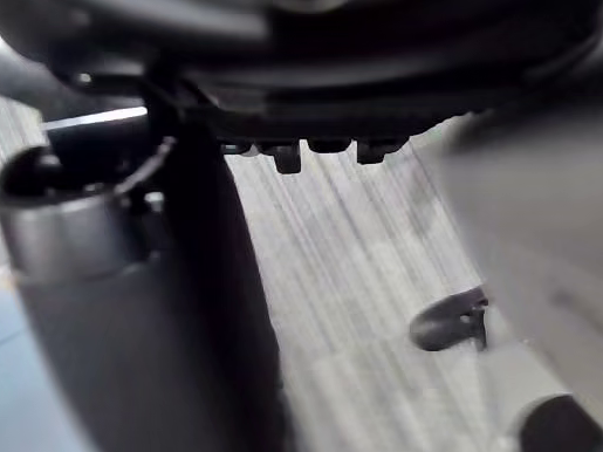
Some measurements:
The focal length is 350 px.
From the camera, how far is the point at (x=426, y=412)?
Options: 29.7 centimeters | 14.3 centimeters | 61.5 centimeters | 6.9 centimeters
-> 61.5 centimeters
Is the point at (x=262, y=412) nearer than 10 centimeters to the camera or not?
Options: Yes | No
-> Yes
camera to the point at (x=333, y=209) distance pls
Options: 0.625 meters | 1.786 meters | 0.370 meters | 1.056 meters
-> 0.625 meters
